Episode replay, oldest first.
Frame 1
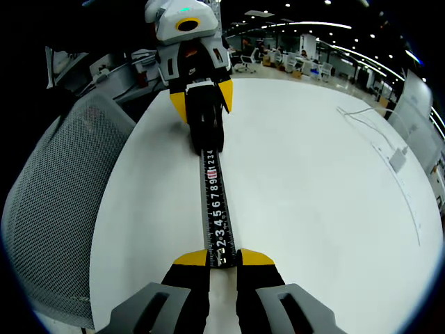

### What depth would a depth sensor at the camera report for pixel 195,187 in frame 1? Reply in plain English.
That's 6.9 inches.

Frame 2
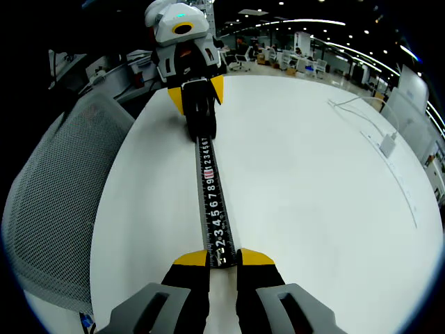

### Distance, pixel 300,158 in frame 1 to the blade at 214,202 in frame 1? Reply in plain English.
Around 5.5 inches.

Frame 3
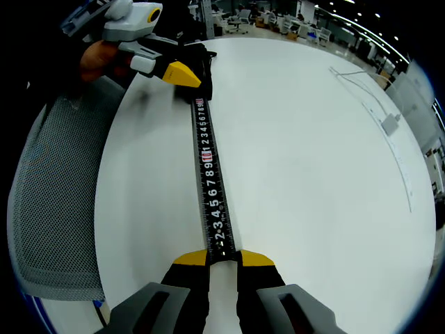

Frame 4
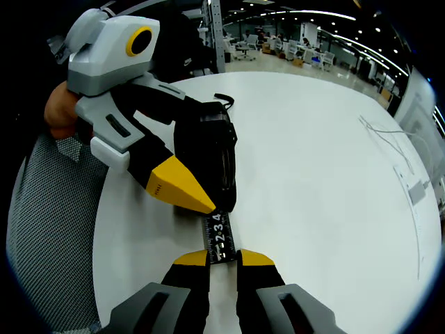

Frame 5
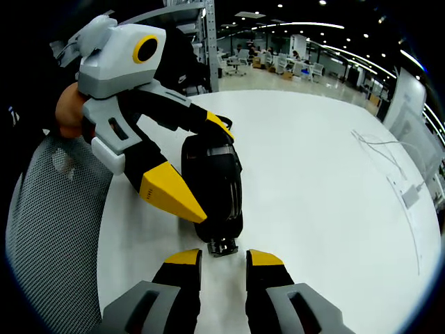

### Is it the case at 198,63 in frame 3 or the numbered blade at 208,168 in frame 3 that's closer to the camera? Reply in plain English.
The numbered blade.

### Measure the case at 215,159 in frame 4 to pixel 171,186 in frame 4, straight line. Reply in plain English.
They're about 1.5 inches apart.

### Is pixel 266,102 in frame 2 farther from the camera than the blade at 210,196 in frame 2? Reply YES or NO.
YES.

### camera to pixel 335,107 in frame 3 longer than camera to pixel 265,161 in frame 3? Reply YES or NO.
YES.

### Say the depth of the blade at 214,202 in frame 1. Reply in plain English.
Approximately 5.9 inches.

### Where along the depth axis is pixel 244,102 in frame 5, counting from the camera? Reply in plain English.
About 14.3 inches.

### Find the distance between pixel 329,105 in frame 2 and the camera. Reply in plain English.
Its depth is about 12.2 inches.

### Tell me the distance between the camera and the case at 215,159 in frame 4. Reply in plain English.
I'd estimate 4.3 inches.

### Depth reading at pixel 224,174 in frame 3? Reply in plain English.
Depth: 6.0 inches.

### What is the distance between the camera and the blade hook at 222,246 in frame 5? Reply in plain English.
Depth: 5.1 inches.

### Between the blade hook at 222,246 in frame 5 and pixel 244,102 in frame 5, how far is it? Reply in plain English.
It's about 14.3 inches.

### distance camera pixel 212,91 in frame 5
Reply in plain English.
Around 34.6 inches.

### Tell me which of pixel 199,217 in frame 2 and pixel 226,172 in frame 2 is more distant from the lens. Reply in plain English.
Pixel 226,172 in frame 2 lies farther out.

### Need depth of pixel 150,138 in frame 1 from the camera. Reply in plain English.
10.0 inches or so.

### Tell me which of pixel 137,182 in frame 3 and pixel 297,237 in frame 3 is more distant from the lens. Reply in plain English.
Pixel 137,182 in frame 3 is the more distant one.

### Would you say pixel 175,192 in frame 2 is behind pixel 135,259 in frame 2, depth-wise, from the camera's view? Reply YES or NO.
YES.

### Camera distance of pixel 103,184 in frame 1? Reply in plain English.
It's 8.4 inches away.

